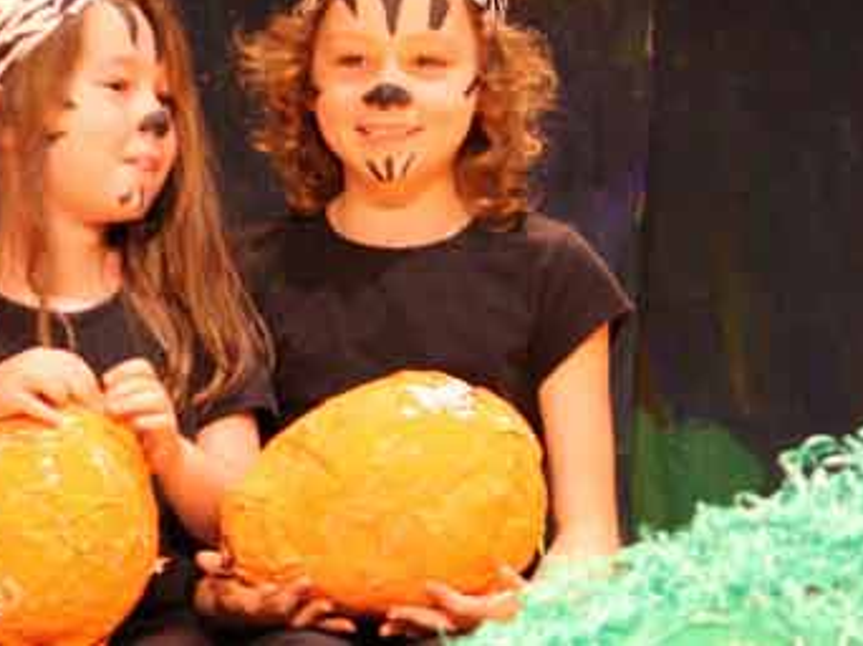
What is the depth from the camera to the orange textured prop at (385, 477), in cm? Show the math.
Opposite edges: (225, 503), (549, 503)
Actual span across the view ≈ 32.6 cm
Span in the image = 549 - 225 = 324 px
Focal length ≈ 4430 px
Distance = focal length · actual span / span in the image = 4430 · 32.6 / 324 = 445.7 cm
